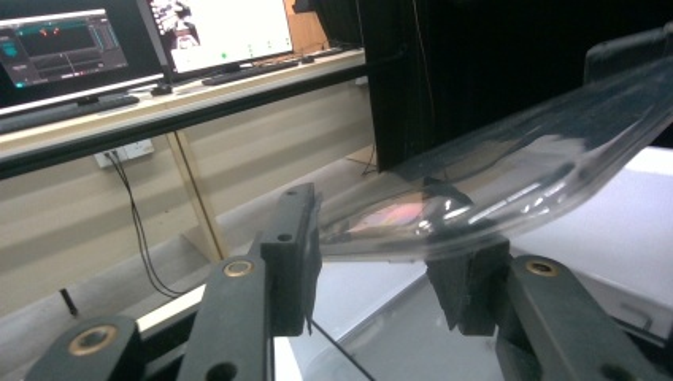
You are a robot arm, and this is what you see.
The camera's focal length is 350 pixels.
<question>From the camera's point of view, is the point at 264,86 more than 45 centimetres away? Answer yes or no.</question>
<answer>Yes.</answer>
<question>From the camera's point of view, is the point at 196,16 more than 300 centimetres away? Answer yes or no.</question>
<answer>No.</answer>
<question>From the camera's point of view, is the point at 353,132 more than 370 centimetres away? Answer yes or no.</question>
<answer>No.</answer>
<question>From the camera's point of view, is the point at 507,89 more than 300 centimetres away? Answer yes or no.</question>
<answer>No.</answer>
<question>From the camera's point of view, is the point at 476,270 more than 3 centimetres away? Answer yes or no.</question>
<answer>Yes.</answer>
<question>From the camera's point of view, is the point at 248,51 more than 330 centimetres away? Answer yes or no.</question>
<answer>No.</answer>
